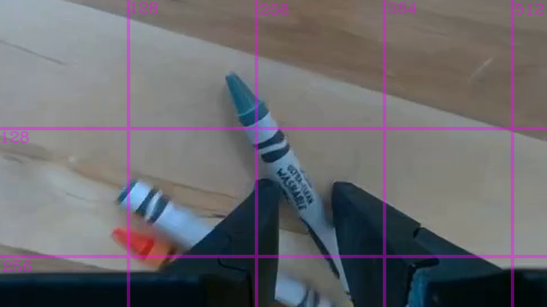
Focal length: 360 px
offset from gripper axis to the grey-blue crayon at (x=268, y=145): left by 1 cm, up by 2 cm
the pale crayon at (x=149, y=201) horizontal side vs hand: left
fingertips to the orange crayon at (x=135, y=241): left by 6 cm, down by 2 cm, forward by 0 cm
